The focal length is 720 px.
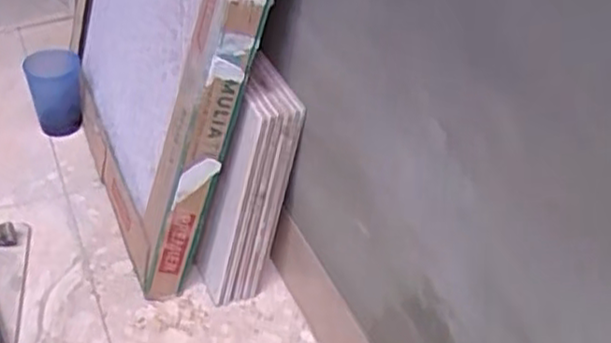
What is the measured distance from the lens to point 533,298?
42.4 cm

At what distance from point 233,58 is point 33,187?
1.386 ft

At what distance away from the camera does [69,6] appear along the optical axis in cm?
123.7

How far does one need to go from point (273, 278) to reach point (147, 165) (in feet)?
0.626

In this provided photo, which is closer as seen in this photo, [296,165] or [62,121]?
[296,165]

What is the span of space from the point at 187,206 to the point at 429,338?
0.288m

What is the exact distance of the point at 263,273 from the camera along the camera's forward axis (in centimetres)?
82.1

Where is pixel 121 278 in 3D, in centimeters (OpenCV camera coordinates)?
(-20.6, 12.0, 81.0)

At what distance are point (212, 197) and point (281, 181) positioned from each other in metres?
0.084

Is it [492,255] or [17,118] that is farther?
[17,118]

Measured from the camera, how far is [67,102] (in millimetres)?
974

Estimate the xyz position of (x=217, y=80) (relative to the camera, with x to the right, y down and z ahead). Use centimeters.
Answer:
(-7.9, -8.2, 64.8)

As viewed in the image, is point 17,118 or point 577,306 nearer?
point 577,306

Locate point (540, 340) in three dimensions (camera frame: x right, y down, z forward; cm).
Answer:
(13.6, 9.8, 42.3)

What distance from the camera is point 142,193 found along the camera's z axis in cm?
81.7

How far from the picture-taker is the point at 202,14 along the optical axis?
0.657 meters

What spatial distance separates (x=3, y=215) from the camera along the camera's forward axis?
856 mm

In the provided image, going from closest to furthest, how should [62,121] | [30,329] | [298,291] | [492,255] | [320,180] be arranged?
[492,255]
[320,180]
[30,329]
[298,291]
[62,121]

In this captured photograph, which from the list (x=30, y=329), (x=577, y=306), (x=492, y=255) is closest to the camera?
(x=577, y=306)

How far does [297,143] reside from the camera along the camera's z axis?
68.5 cm

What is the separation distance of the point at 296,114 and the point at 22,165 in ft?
1.530

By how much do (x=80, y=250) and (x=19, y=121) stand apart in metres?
0.295

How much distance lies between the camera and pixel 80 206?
2.934 ft
